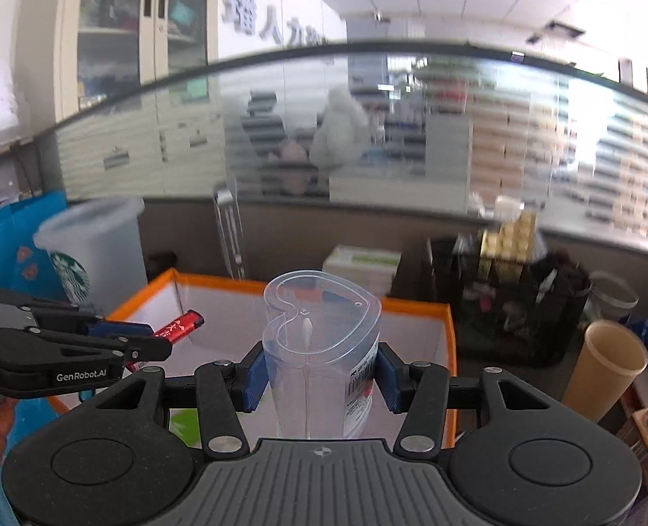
Need the closer of the spot at x=494, y=32 and the spot at x=452, y=246 to the camera. -> spot at x=452, y=246
If I drew a straight line from the spot at x=382, y=125 to the spot at x=494, y=32, how long would it be? [inches] -> 200
please estimate depth for the spot at x=447, y=29
[inches] -> 141
i need the depth for the spot at x=228, y=179
[inches] -> 17
Would you say the spot at x=46, y=244 or the spot at x=272, y=91 is farther from the camera? -> spot at x=272, y=91
Is it more than 9.3 inches from the camera to the spot at x=382, y=125? Answer yes or no. -> Yes
